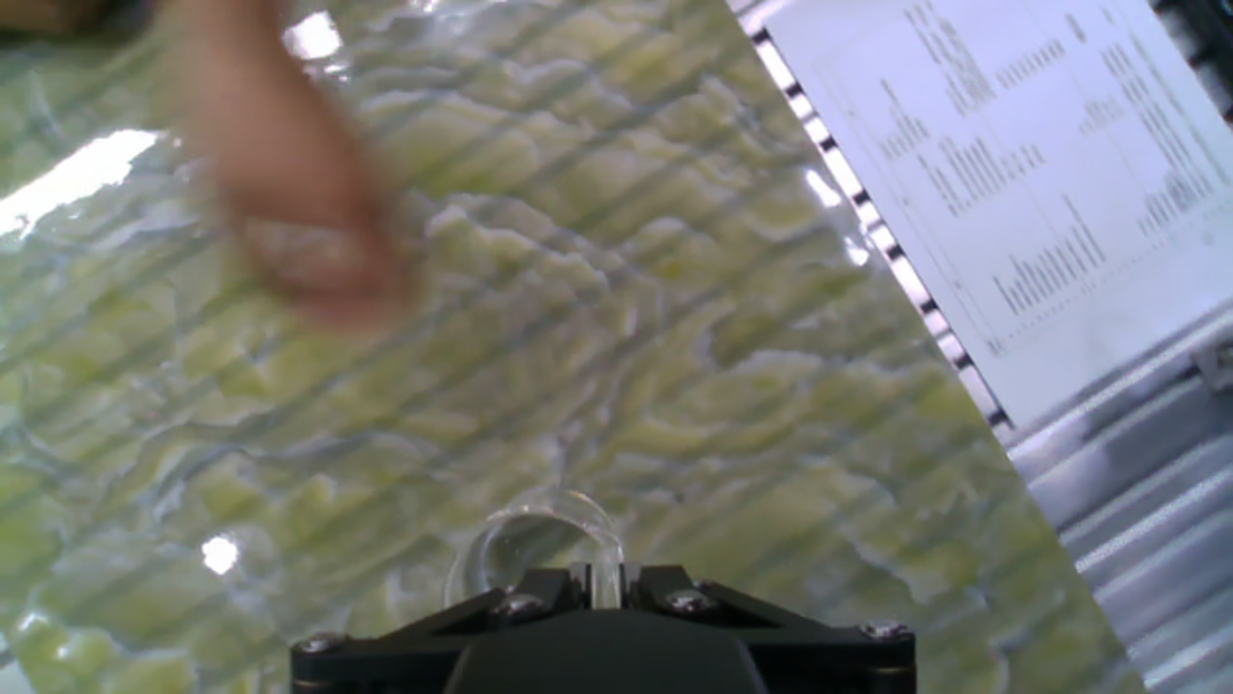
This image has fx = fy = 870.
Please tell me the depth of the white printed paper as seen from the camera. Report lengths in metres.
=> 0.54 metres
